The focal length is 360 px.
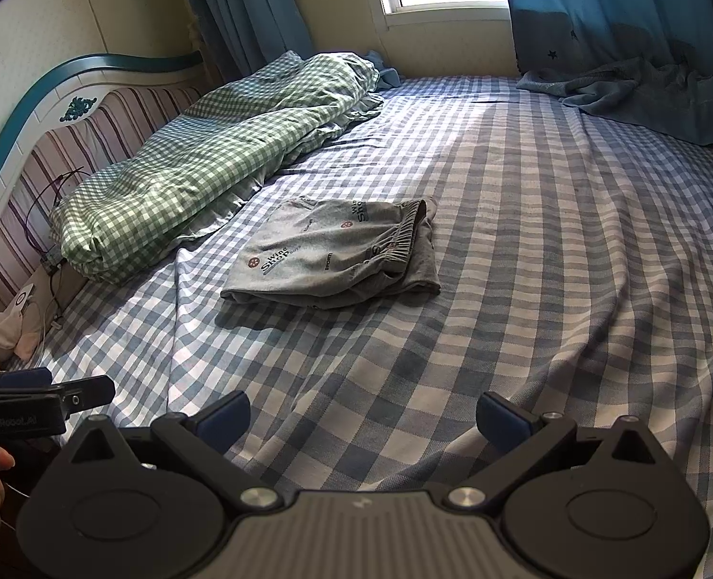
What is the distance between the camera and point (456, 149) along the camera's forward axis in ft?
2.115

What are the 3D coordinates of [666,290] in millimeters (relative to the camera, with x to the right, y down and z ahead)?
(362, -6, 297)

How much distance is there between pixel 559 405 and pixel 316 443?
21.5 cm

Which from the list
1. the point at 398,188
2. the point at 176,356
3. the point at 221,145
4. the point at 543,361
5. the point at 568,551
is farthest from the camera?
the point at 221,145

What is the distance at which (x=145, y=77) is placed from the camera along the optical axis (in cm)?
104.3

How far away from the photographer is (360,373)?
1.045ft

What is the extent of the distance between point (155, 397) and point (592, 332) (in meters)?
0.484

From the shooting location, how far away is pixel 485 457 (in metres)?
0.241

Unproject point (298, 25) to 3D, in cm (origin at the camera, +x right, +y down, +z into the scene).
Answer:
(-23.6, -107.3, 112.6)

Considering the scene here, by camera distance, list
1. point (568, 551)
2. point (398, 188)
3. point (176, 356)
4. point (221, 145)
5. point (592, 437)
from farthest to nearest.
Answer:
point (221, 145), point (398, 188), point (176, 356), point (592, 437), point (568, 551)

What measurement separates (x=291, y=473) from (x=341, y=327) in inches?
6.56

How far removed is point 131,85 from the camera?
3.257 feet

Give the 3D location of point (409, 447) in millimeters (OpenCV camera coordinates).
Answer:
(43, 129, 268)

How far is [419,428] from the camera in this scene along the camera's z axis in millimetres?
279

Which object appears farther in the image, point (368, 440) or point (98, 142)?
point (98, 142)

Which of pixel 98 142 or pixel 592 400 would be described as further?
pixel 98 142

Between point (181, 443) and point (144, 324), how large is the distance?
494 millimetres

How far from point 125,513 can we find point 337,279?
34.9cm

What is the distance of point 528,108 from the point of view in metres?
0.781

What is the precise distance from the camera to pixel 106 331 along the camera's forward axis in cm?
48.6

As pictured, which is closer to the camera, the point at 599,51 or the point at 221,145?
the point at 221,145

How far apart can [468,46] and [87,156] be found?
4.519 ft

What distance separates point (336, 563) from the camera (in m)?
0.040
